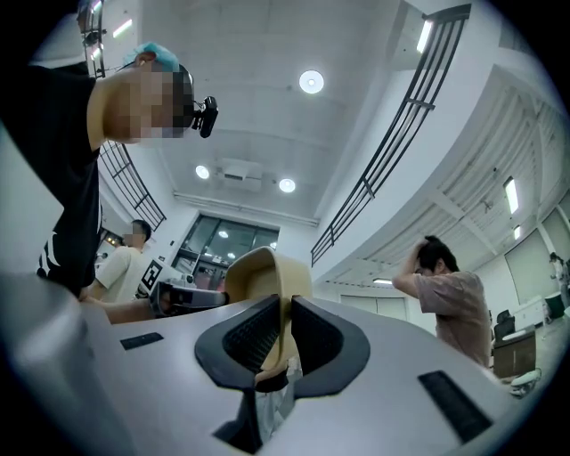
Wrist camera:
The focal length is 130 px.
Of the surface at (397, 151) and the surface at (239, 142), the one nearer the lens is the surface at (397, 151).
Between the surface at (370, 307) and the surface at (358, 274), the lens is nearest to the surface at (358, 274).
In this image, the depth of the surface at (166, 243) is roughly 3.9 m.
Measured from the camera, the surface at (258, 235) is 5.2 m away.
